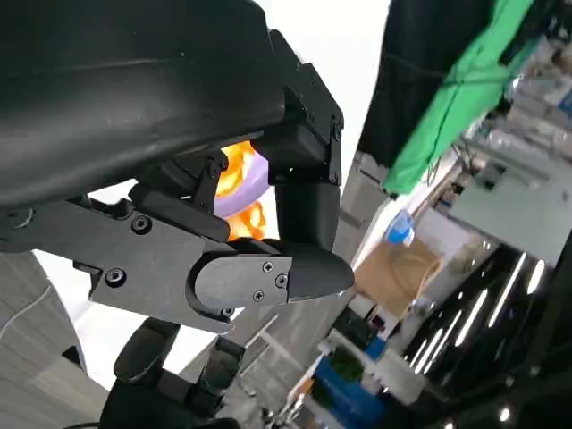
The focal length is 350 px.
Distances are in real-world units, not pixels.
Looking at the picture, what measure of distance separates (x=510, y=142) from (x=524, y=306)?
335.8cm

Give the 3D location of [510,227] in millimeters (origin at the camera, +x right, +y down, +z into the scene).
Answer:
(717, 38, 1139)

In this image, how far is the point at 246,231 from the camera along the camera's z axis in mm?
458

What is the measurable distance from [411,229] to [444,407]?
13.827 feet

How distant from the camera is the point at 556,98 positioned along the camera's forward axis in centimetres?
497.8

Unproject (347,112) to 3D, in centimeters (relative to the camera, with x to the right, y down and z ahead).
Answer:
(9.2, -17.0, 57.4)

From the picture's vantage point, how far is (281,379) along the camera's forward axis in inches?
174.29

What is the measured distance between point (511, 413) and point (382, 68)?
12.424ft

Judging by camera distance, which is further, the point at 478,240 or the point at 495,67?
the point at 478,240

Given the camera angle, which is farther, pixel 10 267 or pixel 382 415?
pixel 382 415

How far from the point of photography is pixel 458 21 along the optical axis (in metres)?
0.62

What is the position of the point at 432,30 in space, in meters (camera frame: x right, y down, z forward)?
(0.265, -0.349, 0.654)

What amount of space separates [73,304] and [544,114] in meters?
6.00

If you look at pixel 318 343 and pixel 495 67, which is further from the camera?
pixel 318 343

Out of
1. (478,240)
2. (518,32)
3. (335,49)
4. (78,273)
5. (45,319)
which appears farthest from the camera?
(478,240)

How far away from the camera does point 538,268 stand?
3.93 m

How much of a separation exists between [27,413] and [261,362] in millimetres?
2218

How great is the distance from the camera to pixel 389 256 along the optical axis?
122.2cm

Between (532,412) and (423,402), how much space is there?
152.2cm

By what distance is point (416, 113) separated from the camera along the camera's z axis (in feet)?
2.52

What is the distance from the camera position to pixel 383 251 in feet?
4.01

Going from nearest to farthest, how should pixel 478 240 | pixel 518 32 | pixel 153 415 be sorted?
1. pixel 153 415
2. pixel 518 32
3. pixel 478 240

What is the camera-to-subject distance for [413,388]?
4504 mm
